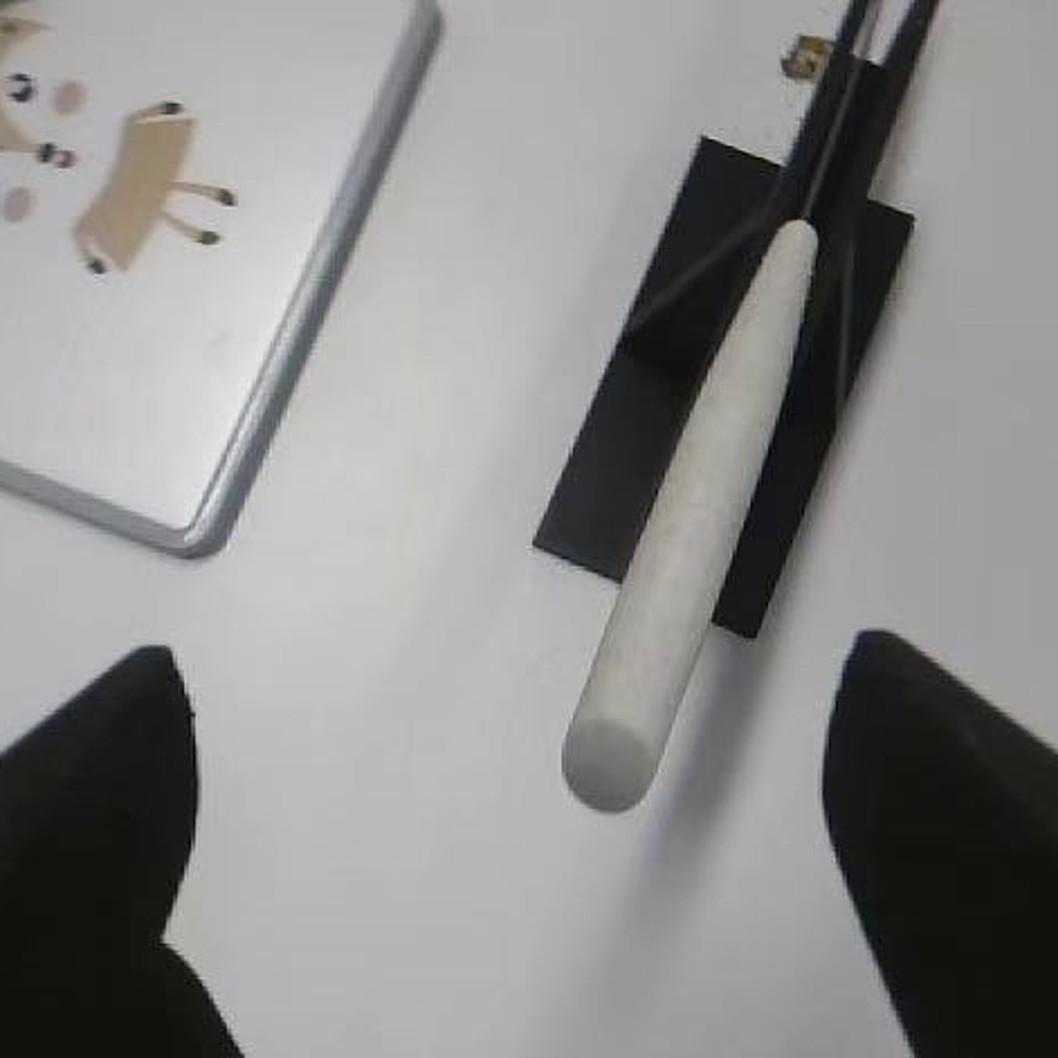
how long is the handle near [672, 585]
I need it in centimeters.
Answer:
13.5 cm
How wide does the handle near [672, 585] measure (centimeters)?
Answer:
1.8 cm
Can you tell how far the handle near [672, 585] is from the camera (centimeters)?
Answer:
21.6 cm
